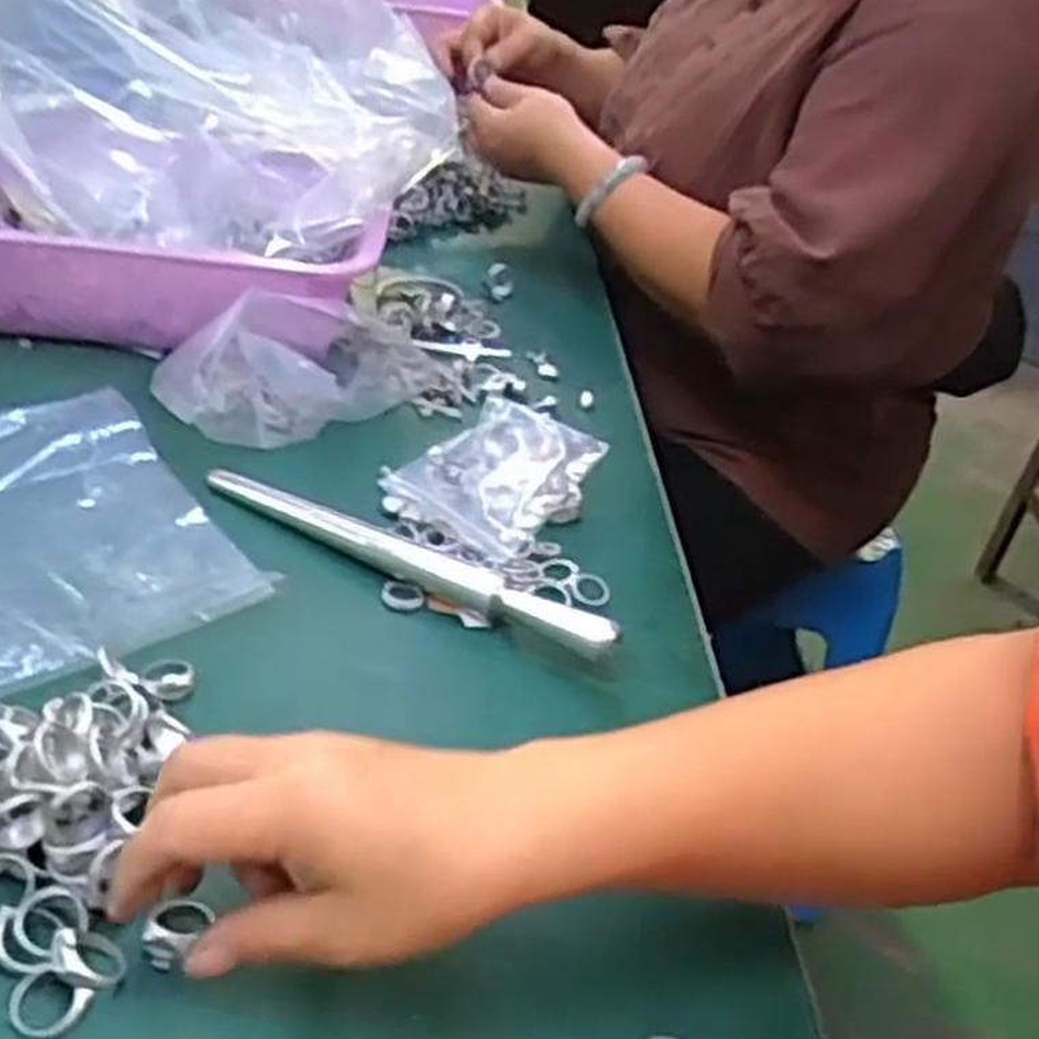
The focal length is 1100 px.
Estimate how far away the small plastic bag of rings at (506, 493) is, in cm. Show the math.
Endpoints: (383, 506), (607, 446)
Real span ≈ 12.9 cm
Span in the image = √((607 - 383)² + (506 - 446)²) = 232 px
Depth = focal length · real span / span in the image = 1100 · 12.9 / 232 = 61.2 cm
